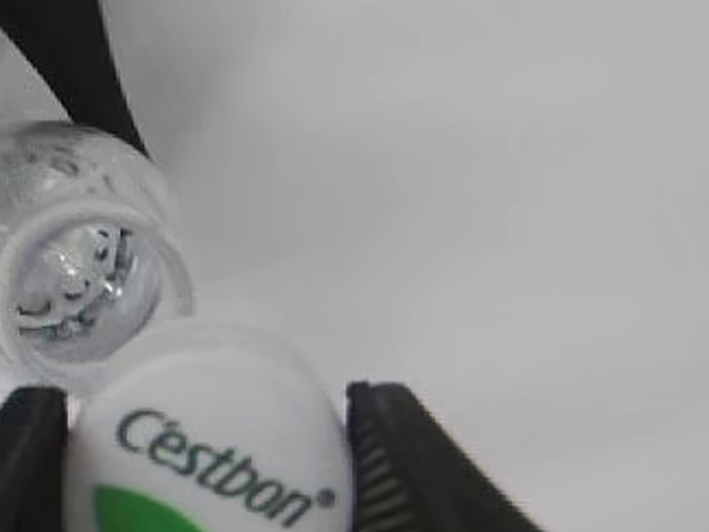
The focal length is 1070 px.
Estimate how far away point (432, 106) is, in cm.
34.4
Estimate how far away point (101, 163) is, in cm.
22.0
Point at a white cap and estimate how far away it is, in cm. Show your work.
Position in the image: (208, 469)
Endpoints: (68, 457), (352, 508)
Span in the image = √((352 − 68)² + (508 − 457)²) = 289 px
Actual span ≈ 3.0 cm
Distance from the camera = focal length × actual span ÷ span in the image = 1070 × 3.0 ÷ 289 = 11.1 cm
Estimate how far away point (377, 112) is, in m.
0.340
